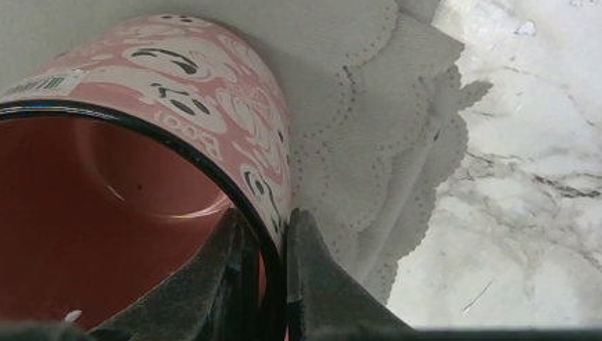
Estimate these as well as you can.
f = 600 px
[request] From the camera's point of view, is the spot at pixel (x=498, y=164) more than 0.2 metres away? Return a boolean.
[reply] True
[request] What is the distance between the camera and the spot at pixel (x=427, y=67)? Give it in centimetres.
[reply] I'd estimate 22.9 centimetres.
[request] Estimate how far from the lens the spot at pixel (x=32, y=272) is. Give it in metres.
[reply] The camera is 0.164 metres from the spot at pixel (x=32, y=272).
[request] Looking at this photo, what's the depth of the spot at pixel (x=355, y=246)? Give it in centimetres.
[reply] 25.8 centimetres from the camera.
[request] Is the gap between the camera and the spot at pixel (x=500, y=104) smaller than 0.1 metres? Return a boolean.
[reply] False
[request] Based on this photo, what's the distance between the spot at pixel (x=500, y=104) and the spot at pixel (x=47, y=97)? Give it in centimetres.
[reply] Around 18.7 centimetres.
